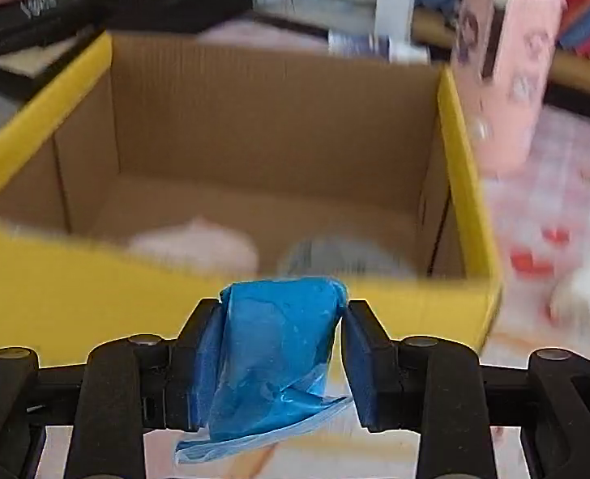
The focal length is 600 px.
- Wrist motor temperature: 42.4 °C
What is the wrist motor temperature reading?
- 42.4 °C
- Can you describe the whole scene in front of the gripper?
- A black two-fingered gripper is holding a small blue item in shiny plastic in front of an open cardboard box with yellow edges. Two blurry items, one pale pink and one grey, lie inside the box. The box sits on a surface with a pink and white pattern, and a pink cylindrical object stands behind it on the right.
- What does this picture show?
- It shows a robot-style gripper holding a small blue plastic-wrapped item by an open cardboard box on a patterned surface.
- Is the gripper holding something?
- Yes, it is holding something.
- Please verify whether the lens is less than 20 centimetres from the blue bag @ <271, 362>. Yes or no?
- Yes.
